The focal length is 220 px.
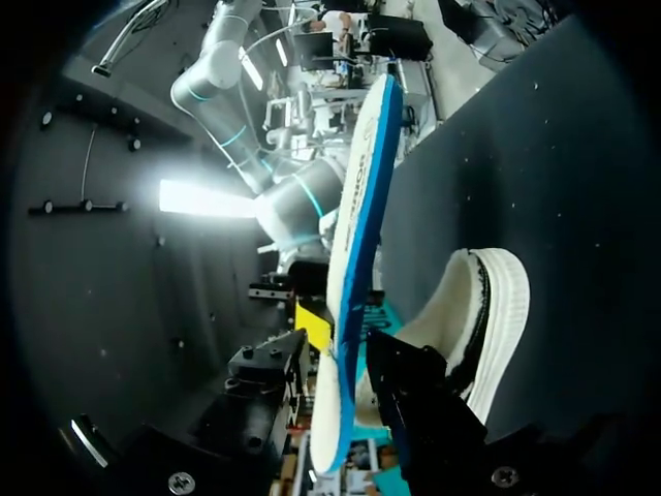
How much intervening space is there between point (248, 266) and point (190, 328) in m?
2.015

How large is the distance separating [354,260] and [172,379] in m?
3.236

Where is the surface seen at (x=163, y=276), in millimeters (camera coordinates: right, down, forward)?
(-2100, 270, 2038)

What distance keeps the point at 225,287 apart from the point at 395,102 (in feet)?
13.244

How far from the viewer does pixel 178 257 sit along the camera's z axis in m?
2.329

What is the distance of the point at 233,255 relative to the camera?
3775mm

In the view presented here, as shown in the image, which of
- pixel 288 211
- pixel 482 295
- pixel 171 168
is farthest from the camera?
pixel 171 168

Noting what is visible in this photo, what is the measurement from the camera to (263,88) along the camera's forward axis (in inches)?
137.11

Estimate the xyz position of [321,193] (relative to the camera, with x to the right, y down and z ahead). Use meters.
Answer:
(-0.024, -0.099, 0.350)

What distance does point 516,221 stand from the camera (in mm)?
128

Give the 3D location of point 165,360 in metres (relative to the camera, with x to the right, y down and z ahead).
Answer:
(-2.129, 1.322, 1.858)

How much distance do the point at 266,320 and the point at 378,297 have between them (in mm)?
5134

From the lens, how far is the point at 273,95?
12.536ft

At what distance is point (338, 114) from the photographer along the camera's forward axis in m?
3.083

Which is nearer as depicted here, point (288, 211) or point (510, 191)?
point (510, 191)

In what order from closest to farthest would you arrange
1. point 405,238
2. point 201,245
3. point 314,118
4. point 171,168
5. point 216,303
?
point 405,238, point 314,118, point 171,168, point 201,245, point 216,303

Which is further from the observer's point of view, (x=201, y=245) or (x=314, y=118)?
(x=201, y=245)

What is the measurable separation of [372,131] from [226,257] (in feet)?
13.021

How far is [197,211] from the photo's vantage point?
5.678 feet

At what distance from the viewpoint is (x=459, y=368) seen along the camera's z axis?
5.02 inches

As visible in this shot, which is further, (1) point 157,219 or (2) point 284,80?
(2) point 284,80

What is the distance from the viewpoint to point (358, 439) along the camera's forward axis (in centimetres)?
40.3

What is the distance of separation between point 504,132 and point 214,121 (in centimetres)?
61.5
